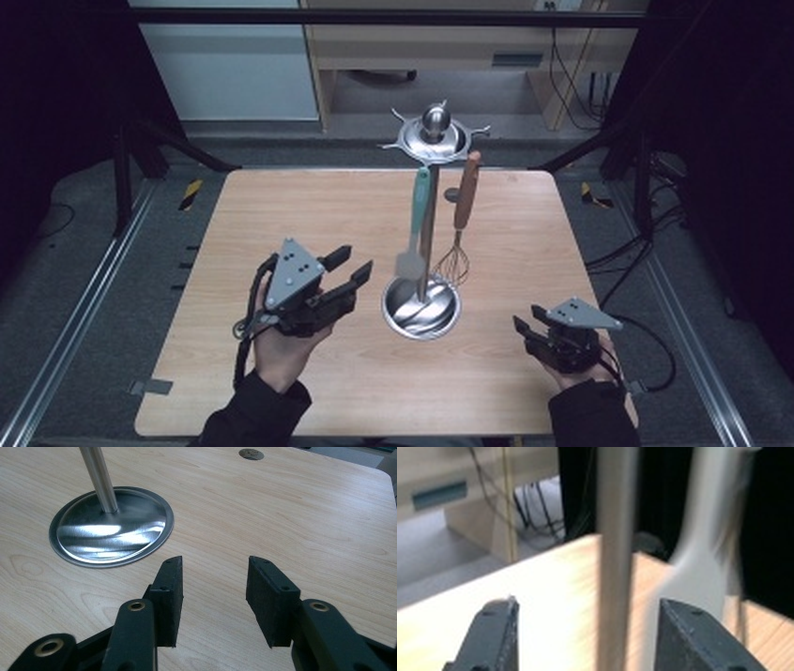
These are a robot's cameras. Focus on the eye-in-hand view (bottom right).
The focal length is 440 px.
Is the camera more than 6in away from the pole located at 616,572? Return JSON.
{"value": true}
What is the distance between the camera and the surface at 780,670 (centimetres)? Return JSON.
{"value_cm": 47.6}
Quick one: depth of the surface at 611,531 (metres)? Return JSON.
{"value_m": 0.212}
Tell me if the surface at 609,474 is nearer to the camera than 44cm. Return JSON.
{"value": true}
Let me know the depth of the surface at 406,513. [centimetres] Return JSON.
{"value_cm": 142.9}
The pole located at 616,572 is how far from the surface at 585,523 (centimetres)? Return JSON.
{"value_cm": 129.7}
